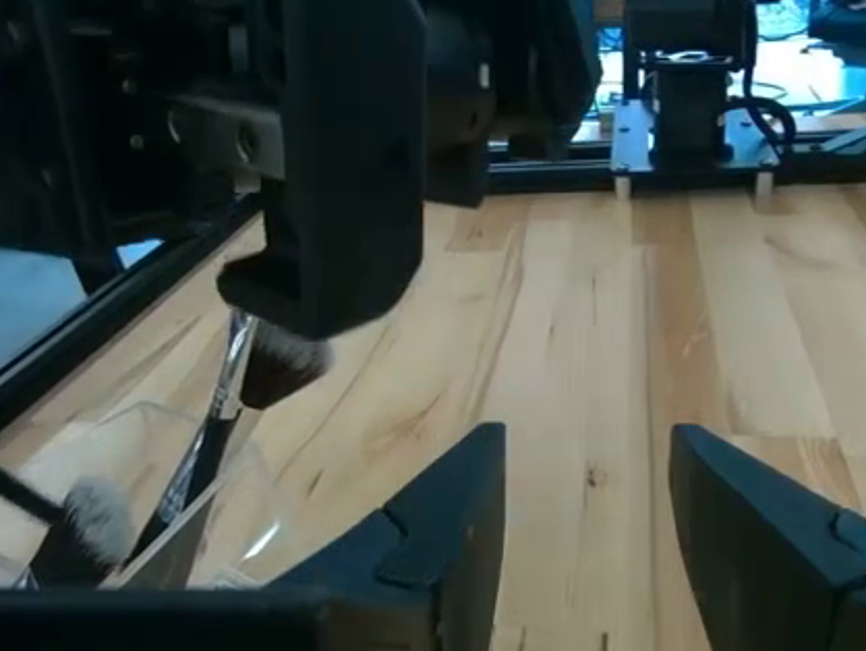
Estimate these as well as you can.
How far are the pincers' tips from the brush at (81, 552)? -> 11.1 cm.
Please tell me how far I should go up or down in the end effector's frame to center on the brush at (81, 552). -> 3.4 cm down.
